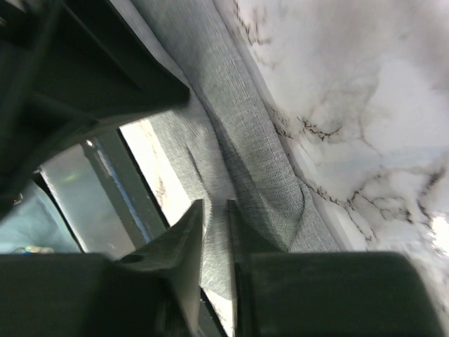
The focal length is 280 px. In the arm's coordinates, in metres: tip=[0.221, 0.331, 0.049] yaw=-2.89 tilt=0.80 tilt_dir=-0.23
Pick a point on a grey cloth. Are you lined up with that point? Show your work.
Grey cloth: pixel (220, 143)
Going straight down, the gripper lands at: (248, 184)
Error right in the picture ≈ -0.021 m
Error up in the picture ≈ 0.021 m
Picture right, in the arm's axes = (cos(yaw), sin(yaw)) = (cos(-2.89), sin(-2.89)) = (-0.969, -0.249)
Picture up, in the arm's axes = (-sin(yaw), cos(yaw)) = (0.249, -0.969)
Move = error right × picture right + error up × picture up = -0.021 × (-0.969, -0.249) + 0.021 × (0.249, -0.969) = (0.026, -0.015) m
New position = tip + move = (0.221, 0.331) + (0.026, -0.015) = (0.247, 0.316) m
Distance to move = √(0.026² + (-0.015)²) = 0.030 m
Lined up (within 0.02 m)? 0.030 ≥ 0.02, so no
